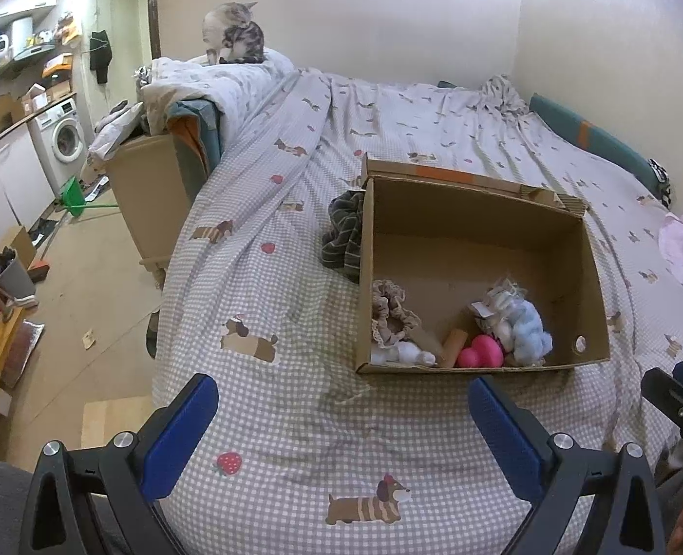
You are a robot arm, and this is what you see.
Tell me the distance from the viewpoint to the open cardboard box near (590, 268).
~271 millimeters

the dark striped cloth near (343, 234) or the beige scrunchie near (389, 311) nearer to camera
the beige scrunchie

Please tell me the depth of the pink toy near (481, 351) as seen from the camera.
~289 millimeters

Check: the checked dog-print cover near (297, 394) nearer than 590 millimeters to camera?
yes

If I'm looking through this camera, how far away is the spot at pixel (185, 174)?
~516 millimeters

